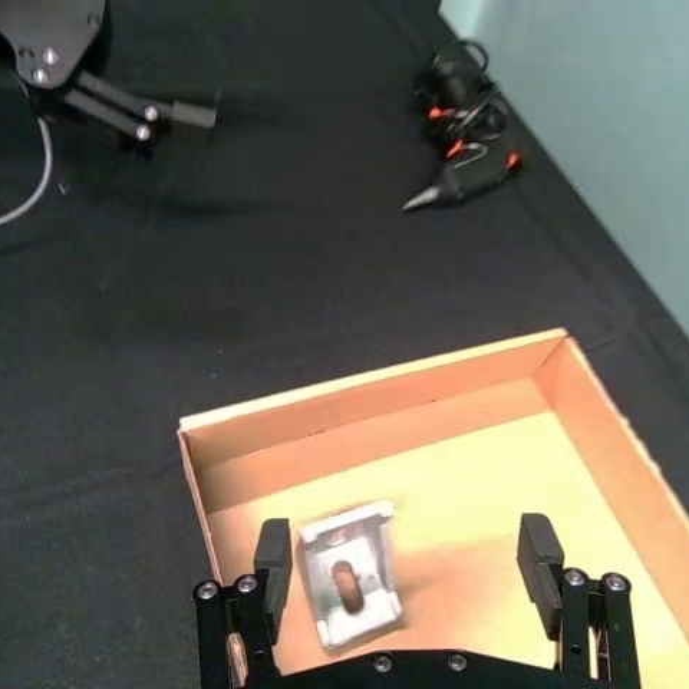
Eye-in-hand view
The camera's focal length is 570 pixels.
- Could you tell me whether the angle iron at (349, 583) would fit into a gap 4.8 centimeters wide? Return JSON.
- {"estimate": true}
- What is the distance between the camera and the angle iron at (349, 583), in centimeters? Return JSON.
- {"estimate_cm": 22.6}
